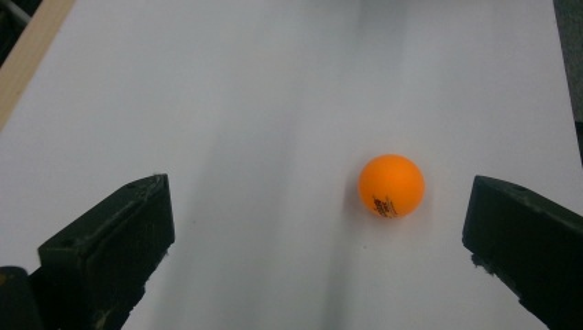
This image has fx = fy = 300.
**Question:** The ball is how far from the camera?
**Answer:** 17.4 cm

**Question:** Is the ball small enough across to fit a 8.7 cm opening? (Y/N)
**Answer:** Y

